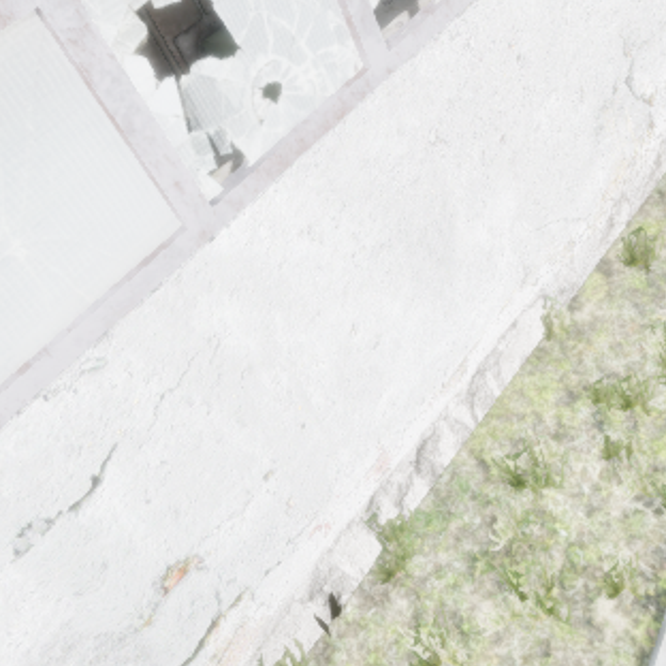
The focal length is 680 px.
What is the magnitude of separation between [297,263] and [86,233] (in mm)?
7077

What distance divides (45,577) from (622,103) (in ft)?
16.4

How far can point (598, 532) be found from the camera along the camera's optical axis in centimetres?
434

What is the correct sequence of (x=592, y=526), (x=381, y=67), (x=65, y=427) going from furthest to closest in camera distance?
(x=592, y=526) → (x=381, y=67) → (x=65, y=427)

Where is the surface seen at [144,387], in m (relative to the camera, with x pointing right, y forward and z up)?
(-0.84, 3.11, -0.22)

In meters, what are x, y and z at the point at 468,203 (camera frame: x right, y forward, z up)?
(0.87, 4.28, 0.84)

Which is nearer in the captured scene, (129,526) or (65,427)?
(65,427)

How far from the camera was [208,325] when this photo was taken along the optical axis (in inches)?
127

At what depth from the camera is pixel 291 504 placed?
13.2 ft

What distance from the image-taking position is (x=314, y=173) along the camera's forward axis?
336 centimetres

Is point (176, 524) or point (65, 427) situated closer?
point (65, 427)

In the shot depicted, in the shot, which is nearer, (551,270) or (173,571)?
(173,571)

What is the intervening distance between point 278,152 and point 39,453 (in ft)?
5.51

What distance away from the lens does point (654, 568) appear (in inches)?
161

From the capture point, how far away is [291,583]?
14.0 feet

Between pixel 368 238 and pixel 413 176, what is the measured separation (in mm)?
466

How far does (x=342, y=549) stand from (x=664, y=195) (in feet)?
13.5

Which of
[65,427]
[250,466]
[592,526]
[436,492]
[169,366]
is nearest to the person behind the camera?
[65,427]

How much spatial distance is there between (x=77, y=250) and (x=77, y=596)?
697cm

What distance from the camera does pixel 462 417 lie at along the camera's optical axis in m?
5.00

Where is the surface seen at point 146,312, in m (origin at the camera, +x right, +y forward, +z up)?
(-0.81, 2.99, 0.11)

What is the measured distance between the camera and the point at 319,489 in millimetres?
4163

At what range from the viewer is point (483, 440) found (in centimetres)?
507
